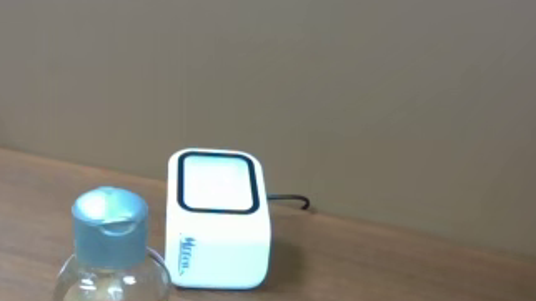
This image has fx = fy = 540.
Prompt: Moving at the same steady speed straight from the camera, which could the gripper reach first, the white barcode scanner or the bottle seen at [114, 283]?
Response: the bottle

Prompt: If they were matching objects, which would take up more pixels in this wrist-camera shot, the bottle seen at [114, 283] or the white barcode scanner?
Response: the bottle

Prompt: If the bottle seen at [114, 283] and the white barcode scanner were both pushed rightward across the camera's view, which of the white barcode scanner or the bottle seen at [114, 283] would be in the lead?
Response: the white barcode scanner

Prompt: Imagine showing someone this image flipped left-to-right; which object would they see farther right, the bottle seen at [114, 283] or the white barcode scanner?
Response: the bottle

